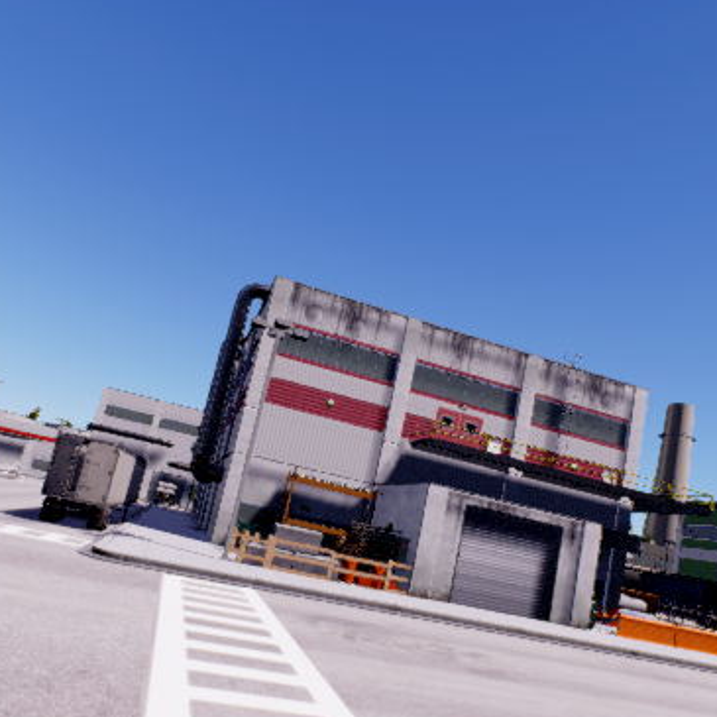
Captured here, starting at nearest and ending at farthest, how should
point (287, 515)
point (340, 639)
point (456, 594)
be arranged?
point (340, 639)
point (456, 594)
point (287, 515)

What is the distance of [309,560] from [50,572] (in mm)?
12058

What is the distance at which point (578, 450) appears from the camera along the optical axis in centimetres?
3897

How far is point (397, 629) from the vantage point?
17556mm

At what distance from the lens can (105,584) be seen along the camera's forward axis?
14.8 meters

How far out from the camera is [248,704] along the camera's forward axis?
8015 millimetres

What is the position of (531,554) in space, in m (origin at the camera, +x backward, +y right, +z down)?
(-28.36, 8.00, 9.32)

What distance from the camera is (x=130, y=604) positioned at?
42.8 ft

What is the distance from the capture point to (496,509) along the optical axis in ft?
91.8

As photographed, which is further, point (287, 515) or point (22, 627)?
point (287, 515)

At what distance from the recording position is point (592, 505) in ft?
126

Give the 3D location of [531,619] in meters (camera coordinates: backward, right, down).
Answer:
(-27.21, 7.76, 11.94)

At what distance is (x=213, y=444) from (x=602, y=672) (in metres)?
26.1

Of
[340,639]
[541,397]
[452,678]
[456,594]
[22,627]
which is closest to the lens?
[22,627]

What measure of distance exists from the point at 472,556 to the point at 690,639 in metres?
12.0

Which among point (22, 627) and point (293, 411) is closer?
point (22, 627)

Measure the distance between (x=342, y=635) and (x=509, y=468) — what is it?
959 inches

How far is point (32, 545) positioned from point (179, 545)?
8.61m

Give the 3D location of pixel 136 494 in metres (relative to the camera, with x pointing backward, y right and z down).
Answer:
(-39.74, -14.33, 9.08)

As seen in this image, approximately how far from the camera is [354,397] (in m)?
35.6

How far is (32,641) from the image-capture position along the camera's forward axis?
8800 mm

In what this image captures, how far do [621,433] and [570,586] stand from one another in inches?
592
